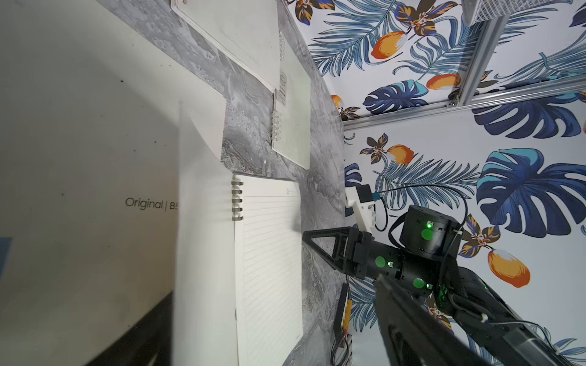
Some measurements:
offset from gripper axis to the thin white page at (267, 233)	3.2 centimeters to the left, 12.2 centimeters down
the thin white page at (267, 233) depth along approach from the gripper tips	17.0 centimeters
